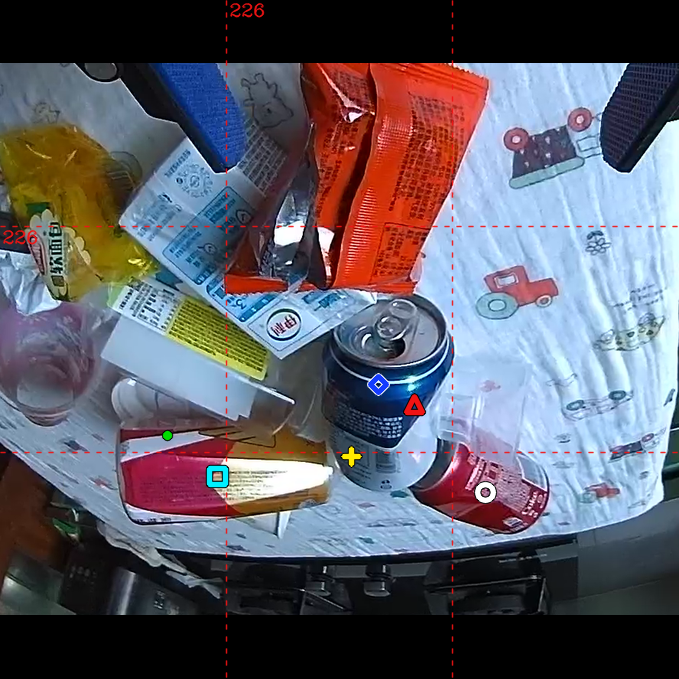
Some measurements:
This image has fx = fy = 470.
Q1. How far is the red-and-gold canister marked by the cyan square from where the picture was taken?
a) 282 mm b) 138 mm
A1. a) 282 mm

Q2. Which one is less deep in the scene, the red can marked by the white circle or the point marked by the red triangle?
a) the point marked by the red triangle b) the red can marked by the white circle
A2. a) the point marked by the red triangle

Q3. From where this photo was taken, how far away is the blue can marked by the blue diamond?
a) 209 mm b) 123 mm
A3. a) 209 mm

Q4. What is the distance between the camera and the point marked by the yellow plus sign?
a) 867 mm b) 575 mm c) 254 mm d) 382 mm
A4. c) 254 mm

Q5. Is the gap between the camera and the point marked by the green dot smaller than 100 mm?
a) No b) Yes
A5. a) No

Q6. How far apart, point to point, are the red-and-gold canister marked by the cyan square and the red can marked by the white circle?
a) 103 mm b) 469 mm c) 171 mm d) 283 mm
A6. c) 171 mm

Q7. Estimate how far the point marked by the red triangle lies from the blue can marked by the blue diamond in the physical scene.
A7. 20 mm

